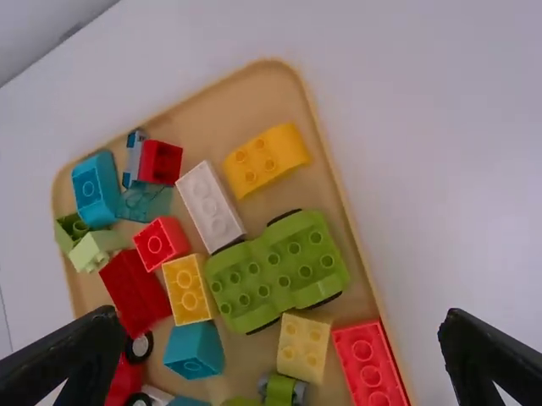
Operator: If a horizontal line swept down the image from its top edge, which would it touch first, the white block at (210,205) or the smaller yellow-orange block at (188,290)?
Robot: the white block
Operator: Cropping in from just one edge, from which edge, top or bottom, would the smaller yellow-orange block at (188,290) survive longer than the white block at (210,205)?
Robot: top
